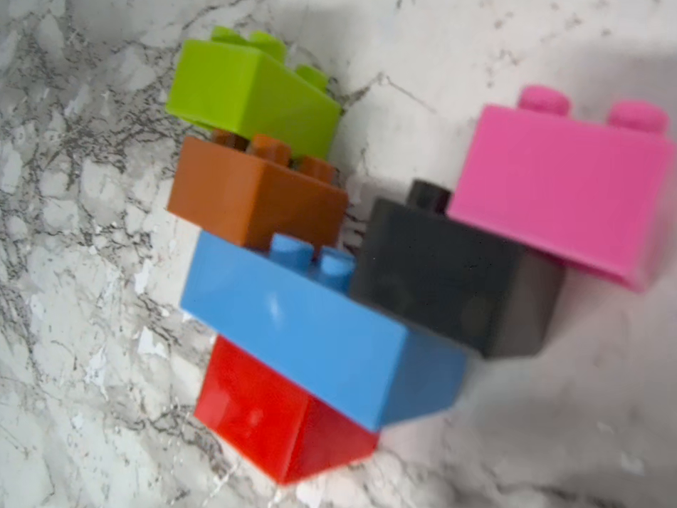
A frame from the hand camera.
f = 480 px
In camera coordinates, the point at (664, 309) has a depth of 8 cm.
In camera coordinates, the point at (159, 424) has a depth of 18 cm.
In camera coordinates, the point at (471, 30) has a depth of 12 cm.
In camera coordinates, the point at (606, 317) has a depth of 9 cm.
